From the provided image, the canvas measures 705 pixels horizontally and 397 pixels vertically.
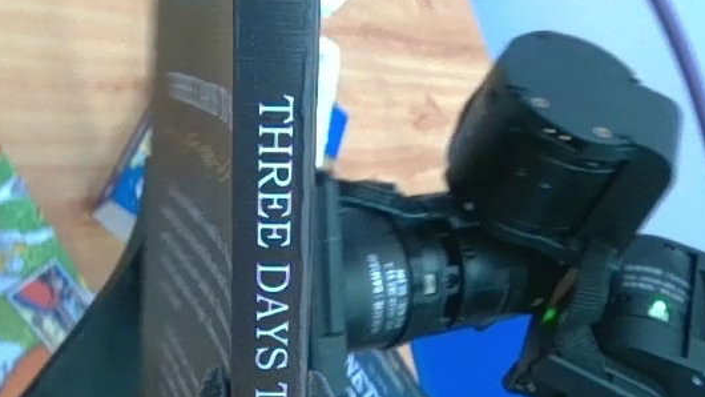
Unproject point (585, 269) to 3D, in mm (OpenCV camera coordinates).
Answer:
(82, 26, 315)

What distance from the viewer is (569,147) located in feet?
0.918

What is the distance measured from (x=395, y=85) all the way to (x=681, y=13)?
29.1cm

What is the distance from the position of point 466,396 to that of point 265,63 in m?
0.620

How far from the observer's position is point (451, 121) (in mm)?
828

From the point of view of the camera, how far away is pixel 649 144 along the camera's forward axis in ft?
0.931

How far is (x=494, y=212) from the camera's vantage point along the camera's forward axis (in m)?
0.309

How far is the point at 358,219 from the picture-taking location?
0.316 m

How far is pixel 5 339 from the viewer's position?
1.243 ft

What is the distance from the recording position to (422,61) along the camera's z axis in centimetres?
82.7

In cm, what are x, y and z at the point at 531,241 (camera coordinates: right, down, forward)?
(6.2, 1.6, 31.2)

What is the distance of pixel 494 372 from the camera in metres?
0.720

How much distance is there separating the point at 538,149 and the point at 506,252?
0.058 m

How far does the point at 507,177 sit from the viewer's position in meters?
0.297

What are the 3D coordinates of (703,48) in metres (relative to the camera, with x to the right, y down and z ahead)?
(0.322, -0.136, 0.847)

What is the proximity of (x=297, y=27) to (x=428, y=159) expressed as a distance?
0.682 m

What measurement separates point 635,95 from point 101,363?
0.216m

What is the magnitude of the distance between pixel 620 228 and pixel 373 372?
308 mm
